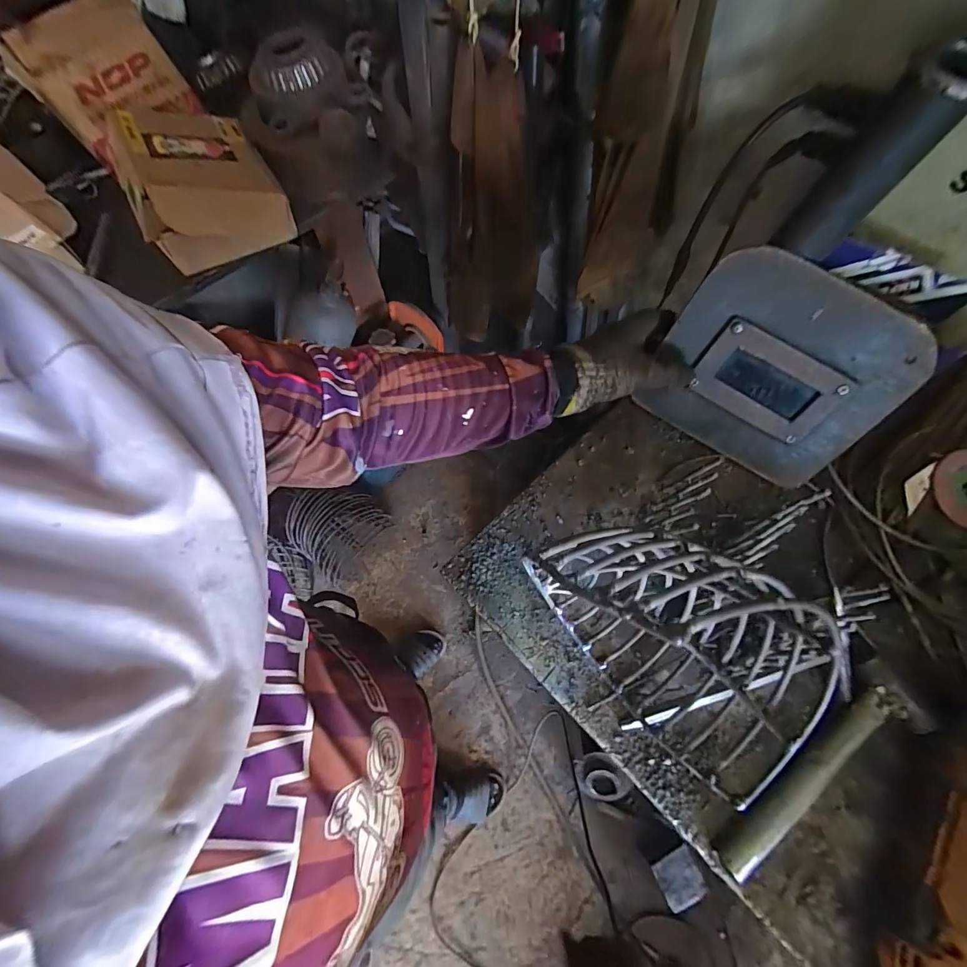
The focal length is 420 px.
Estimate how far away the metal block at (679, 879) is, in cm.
97.9
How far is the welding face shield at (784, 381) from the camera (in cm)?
43.1
